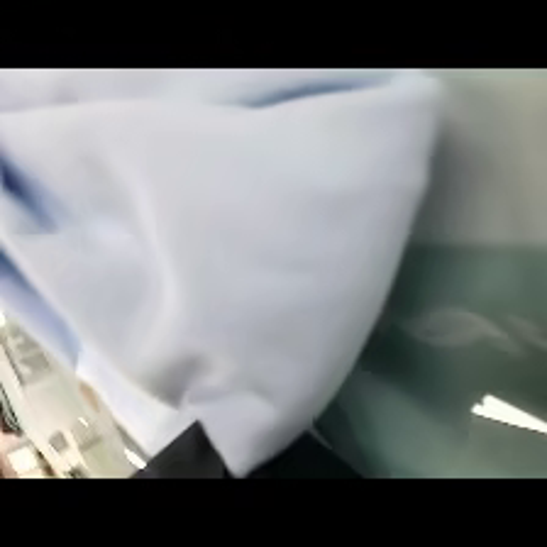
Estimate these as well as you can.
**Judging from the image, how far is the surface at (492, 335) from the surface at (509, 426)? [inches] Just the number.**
1.0

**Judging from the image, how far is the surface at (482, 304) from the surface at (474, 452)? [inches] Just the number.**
1.8

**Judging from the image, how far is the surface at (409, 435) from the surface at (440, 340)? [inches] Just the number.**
1.6

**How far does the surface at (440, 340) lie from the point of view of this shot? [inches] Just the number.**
5.5

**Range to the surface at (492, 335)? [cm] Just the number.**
12.7

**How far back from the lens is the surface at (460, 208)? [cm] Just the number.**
11.8

